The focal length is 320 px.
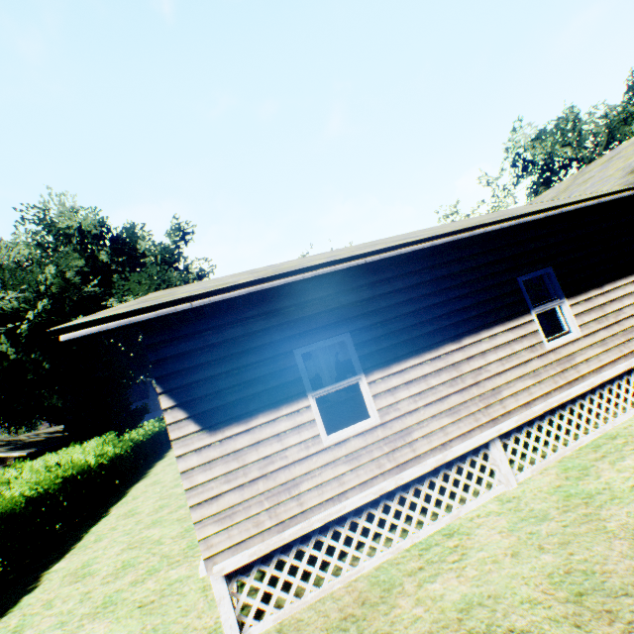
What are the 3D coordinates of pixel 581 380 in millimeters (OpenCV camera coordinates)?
(5473, 1320, 6547)

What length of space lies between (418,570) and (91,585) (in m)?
7.75

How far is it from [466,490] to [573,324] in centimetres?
421

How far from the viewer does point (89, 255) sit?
35.1 m

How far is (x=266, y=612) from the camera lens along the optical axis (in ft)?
14.6

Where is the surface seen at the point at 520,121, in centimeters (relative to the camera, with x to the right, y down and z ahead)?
(4375, -4205, 6812)

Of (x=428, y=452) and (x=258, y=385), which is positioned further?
(x=428, y=452)

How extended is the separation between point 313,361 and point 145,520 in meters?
8.77

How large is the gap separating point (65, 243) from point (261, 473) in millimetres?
41094

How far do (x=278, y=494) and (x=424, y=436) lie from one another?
103 inches

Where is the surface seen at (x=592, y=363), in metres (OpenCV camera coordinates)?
(5.84, 0.98, 6.71)

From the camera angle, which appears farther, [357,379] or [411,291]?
[411,291]

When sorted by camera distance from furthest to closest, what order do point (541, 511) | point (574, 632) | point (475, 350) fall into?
point (475, 350) → point (541, 511) → point (574, 632)

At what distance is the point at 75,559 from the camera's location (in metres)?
9.37

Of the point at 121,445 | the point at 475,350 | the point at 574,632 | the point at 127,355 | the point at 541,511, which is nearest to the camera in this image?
the point at 574,632

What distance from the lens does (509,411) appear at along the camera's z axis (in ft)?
19.6

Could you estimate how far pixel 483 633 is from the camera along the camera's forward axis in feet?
11.1

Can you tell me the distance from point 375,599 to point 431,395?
3.05 meters

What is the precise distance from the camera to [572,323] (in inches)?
269

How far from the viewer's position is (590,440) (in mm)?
6379

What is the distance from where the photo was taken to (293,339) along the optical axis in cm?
527

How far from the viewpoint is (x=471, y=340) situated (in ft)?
20.0

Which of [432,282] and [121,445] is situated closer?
[432,282]
